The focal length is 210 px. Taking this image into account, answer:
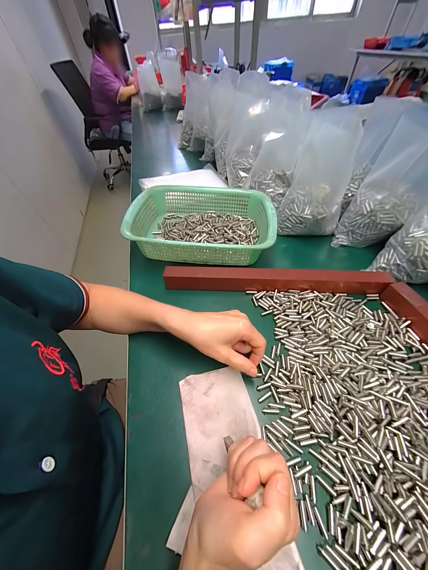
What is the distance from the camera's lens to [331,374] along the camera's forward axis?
0.279 metres

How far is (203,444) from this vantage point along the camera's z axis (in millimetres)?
242

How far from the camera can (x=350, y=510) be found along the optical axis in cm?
20.4

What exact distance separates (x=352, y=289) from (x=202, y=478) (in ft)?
1.218

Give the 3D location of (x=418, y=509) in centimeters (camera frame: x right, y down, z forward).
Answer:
(20.0, 22.0, 20.3)

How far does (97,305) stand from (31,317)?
98mm

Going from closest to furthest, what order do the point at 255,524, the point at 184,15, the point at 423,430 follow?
1. the point at 255,524
2. the point at 423,430
3. the point at 184,15

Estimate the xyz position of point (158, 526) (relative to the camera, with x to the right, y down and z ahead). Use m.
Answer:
(-0.054, 0.236, 0.202)

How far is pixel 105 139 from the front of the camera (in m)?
1.883

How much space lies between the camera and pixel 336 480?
21.9 centimetres

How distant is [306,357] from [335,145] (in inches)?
16.86

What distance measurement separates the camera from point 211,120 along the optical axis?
2.376 ft

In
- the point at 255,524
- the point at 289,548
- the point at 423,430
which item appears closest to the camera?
the point at 255,524

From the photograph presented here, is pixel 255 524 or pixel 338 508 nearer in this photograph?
pixel 255 524

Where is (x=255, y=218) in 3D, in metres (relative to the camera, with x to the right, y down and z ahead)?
(0.103, -0.166, 0.515)

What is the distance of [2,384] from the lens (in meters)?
0.160

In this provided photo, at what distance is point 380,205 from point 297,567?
1.711ft

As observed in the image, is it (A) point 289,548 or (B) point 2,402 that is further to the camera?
(A) point 289,548

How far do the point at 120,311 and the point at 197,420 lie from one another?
181 mm

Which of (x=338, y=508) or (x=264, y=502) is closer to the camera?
(x=264, y=502)

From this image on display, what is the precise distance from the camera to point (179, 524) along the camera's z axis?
0.202m

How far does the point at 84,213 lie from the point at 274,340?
2.211 metres

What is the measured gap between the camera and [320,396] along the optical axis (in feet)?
0.863
